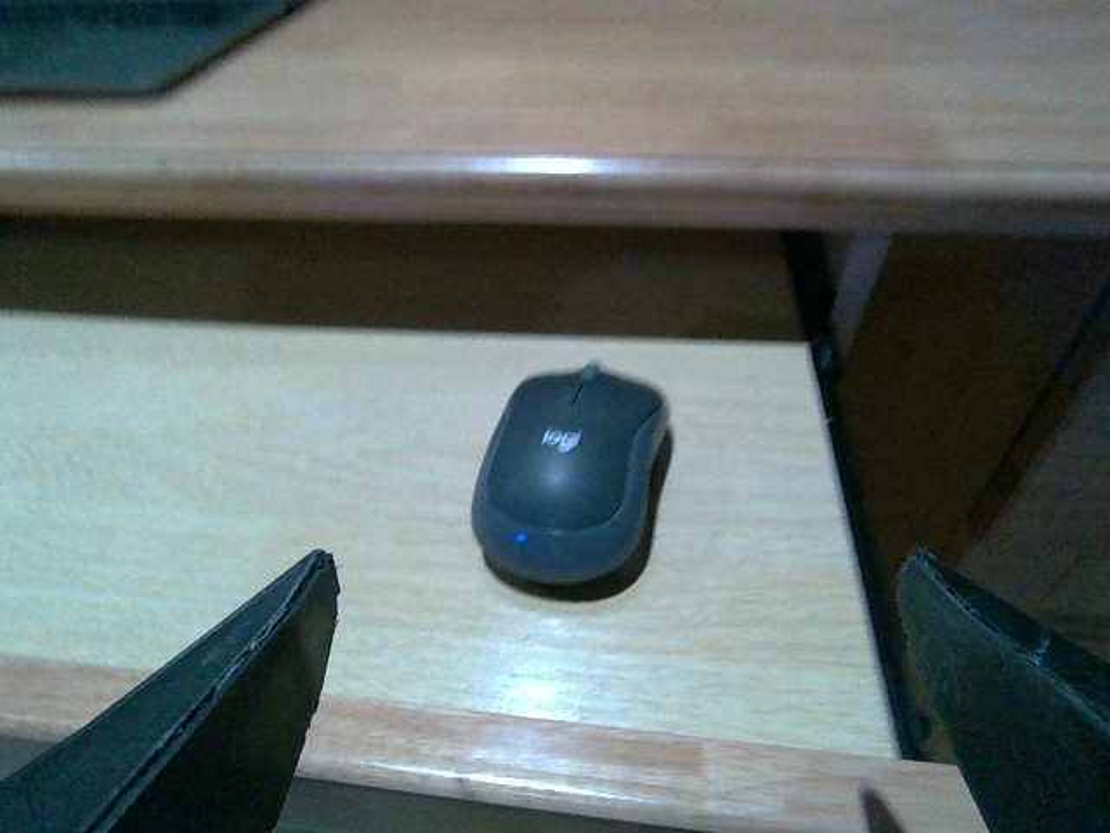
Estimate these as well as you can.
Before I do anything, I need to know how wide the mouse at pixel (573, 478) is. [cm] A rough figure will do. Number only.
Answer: 6
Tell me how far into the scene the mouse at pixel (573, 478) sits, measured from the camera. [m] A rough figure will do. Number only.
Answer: 0.22
